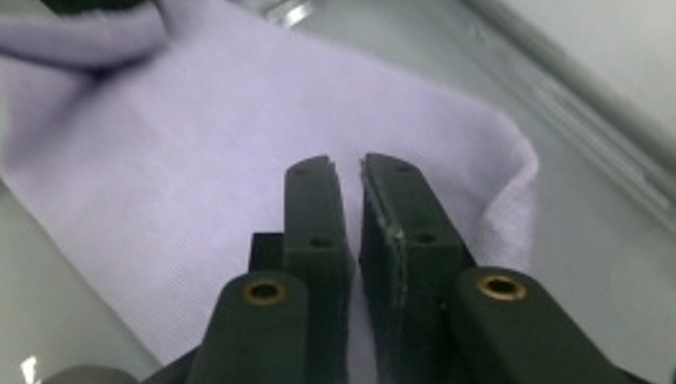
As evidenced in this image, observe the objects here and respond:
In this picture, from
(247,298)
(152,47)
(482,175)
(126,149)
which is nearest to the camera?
(247,298)

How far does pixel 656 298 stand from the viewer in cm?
11.6

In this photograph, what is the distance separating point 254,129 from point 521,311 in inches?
3.02

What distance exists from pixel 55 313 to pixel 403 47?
113mm

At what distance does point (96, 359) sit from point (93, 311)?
0.015 metres

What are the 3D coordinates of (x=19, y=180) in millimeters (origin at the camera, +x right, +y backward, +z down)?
(-76, -127, -3)

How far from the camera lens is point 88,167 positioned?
0.415 ft

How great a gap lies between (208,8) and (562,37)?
0.319 feet

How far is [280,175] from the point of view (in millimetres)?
115

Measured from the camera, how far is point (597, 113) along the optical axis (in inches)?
5.31

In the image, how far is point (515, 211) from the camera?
98 millimetres

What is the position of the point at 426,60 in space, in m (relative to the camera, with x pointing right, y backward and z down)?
(0.023, -0.150, -0.036)

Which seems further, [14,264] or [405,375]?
[14,264]

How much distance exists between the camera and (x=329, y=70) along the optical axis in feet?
0.415

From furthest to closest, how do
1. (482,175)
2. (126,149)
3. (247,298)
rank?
(126,149), (482,175), (247,298)

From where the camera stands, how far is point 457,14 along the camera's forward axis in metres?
0.155

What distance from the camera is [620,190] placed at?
0.415 ft

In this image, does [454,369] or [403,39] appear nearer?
[454,369]

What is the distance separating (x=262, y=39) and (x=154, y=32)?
32 mm

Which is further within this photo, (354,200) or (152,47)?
(152,47)

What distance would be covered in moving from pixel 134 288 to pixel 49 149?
0.047 meters

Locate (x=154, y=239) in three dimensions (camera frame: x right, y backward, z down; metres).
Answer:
(-0.038, -0.112, 0.010)

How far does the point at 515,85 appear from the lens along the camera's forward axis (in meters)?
0.143
